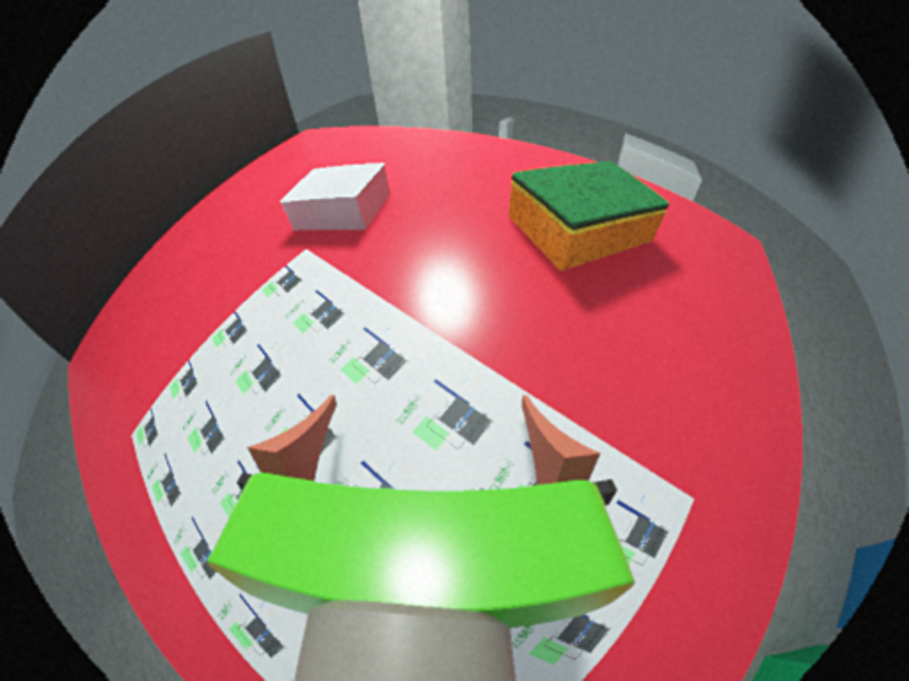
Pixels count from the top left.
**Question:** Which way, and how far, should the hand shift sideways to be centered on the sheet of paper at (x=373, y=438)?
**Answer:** left: 2.5 cm

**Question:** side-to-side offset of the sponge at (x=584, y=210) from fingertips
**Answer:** right: 9.0 cm

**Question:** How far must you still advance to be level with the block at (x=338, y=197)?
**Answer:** 11.4 cm

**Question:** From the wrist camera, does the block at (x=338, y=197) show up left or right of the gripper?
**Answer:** left

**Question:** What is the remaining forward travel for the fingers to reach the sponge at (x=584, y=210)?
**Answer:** 6.6 cm

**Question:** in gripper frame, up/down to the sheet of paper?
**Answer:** down: 1.8 cm

